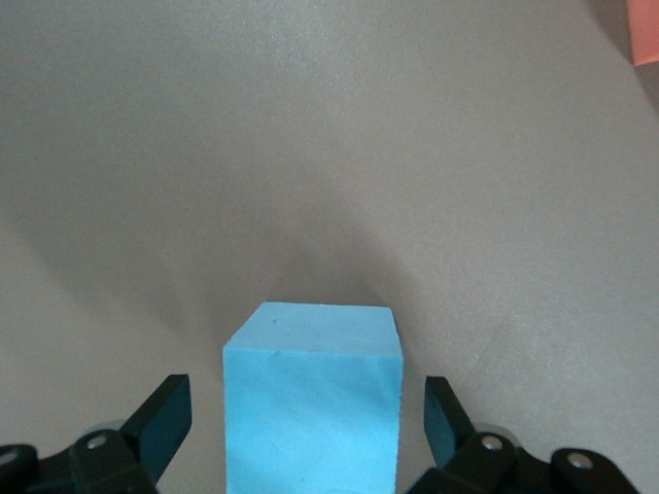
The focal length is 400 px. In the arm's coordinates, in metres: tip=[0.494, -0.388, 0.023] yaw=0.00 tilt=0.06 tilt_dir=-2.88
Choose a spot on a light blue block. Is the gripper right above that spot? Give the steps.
Light blue block: at (314, 371)
Where the gripper would land: (307, 402)
Gap right in the image: about 0.006 m
Gap up in the image: about 0.025 m
Image right, in the arm's axes = (cos(yaw), sin(yaw)) = (cos(0.00), sin(0.00)) = (1.000, 0.000)
Image up, in the arm's axes = (-sin(yaw), cos(yaw)) = (0.000, 1.000)
Move = gap right * image right + gap up * image up = 0.006 * (1.000, 0.000) + 0.025 * (0.000, 1.000) = (0.006, 0.025) m
New position = tip + move = (0.494, -0.388) + (0.006, 0.025) = (0.500, -0.363) m
Length of the move = sqrt(0.006^2 + 0.025^2) = 0.026 m
Lined up (within 0.02 m)? 0.026 >= 0.02, so no
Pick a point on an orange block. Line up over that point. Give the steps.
Orange block: at (642, 25)
Where the gripper would land: (307, 402)
Gap right in the image: about 0.136 m
Gap up in the image: about 0.150 m
Image right, in the arm's axes = (cos(yaw), sin(yaw)) = (cos(0.00), sin(0.00)) = (1.000, 0.000)
Image up, in the arm's axes = (-sin(yaw), cos(yaw)) = (0.000, 1.000)
Move = gap right * image right + gap up * image up = 0.136 * (1.000, 0.000) + 0.150 * (0.000, 1.000) = (0.136, 0.150) m
New position = tip + move = (0.494, -0.388) + (0.136, 0.150) = (0.630, -0.238) m
Length of the move = sqrt(0.136^2 + 0.150^2) = 0.202 m
Already lined up (within 0.02 m)? 0.202 >= 0.02, so no
